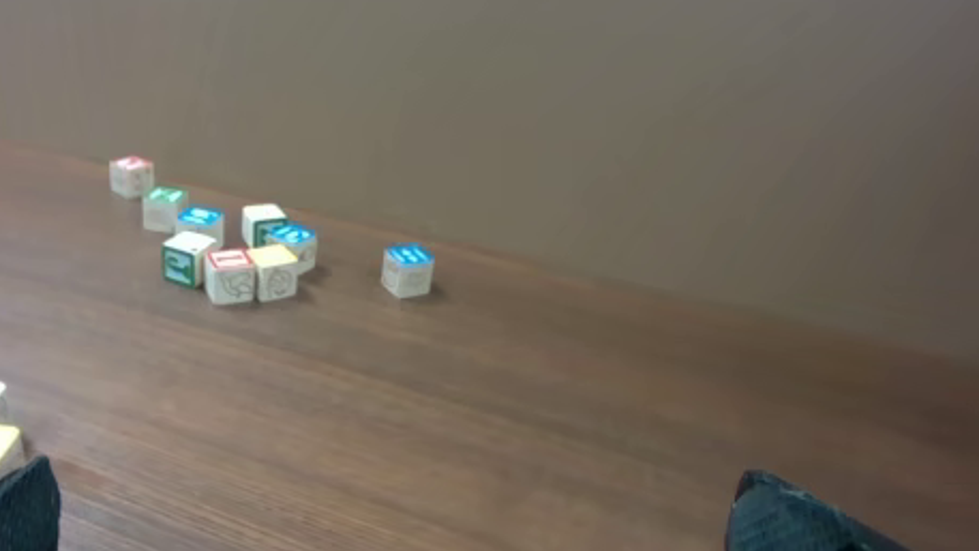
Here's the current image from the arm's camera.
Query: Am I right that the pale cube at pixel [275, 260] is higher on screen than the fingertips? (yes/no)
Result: Yes.
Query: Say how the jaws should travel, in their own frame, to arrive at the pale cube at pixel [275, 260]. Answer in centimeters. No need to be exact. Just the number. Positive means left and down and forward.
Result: 9, 15, 39
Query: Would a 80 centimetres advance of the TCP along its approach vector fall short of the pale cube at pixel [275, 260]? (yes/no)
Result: No.
